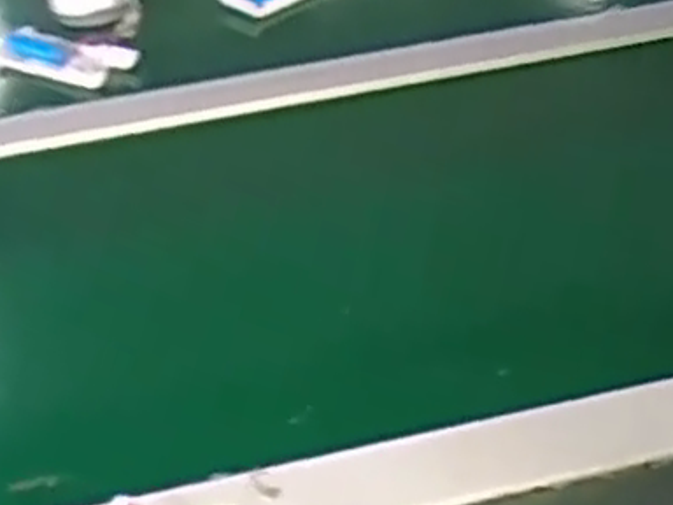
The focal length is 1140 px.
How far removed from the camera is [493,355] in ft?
3.07

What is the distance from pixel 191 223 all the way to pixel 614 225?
0.33 metres

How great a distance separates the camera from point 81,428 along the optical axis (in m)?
0.83

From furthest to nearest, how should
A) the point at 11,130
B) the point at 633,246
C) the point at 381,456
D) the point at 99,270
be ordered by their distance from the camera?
the point at 633,246 > the point at 99,270 > the point at 11,130 > the point at 381,456

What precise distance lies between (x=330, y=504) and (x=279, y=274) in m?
0.43

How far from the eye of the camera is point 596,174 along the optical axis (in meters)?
0.88

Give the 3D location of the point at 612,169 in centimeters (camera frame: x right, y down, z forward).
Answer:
(21.2, -6.4, 87.0)

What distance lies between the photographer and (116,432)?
84.8cm

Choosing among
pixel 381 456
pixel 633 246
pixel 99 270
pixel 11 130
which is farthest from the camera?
pixel 633 246

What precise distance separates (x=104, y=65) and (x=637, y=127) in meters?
0.39

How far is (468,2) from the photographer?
118.7 cm

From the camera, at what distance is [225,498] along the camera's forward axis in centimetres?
45.8

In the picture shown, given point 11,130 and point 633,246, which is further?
point 633,246

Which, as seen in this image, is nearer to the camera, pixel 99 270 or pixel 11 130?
pixel 11 130

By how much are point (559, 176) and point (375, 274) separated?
162 millimetres

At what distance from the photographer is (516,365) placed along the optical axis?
0.94 metres

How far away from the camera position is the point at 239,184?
838mm

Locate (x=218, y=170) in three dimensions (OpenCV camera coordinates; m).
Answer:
(-0.084, -0.058, 0.825)

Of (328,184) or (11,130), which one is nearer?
(11,130)

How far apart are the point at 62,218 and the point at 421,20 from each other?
511 millimetres

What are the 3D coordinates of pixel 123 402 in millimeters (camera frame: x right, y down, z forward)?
(-155, 110, 845)

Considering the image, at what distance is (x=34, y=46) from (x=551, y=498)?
0.53 metres

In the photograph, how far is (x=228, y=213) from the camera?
2.774 ft
